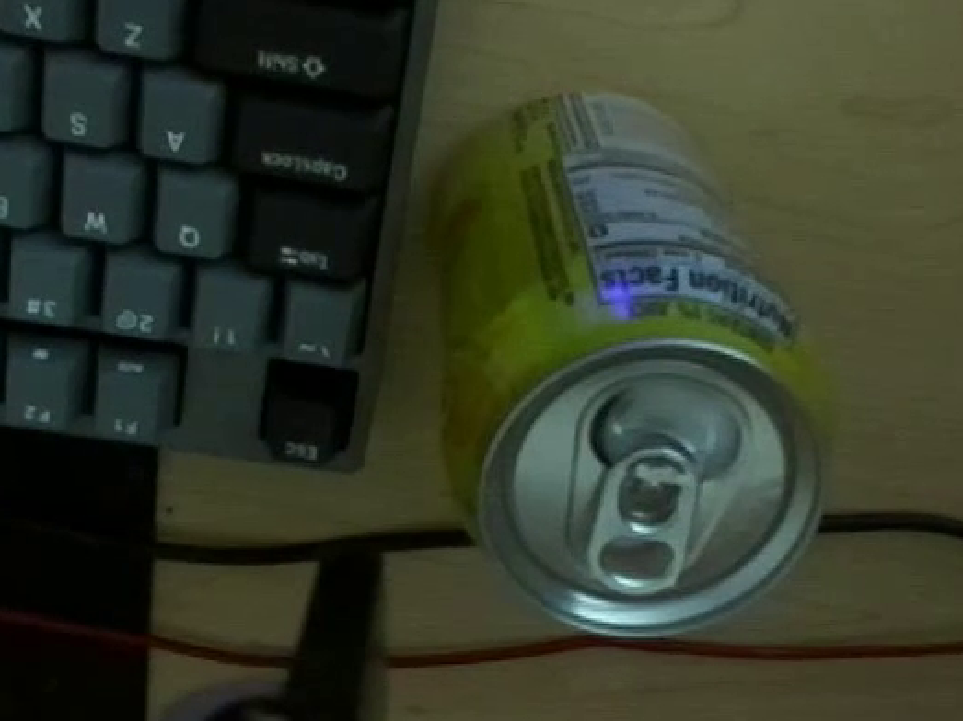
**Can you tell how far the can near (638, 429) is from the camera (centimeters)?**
about 21.5 centimeters

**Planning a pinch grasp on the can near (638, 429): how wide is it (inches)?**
about 2.4 inches

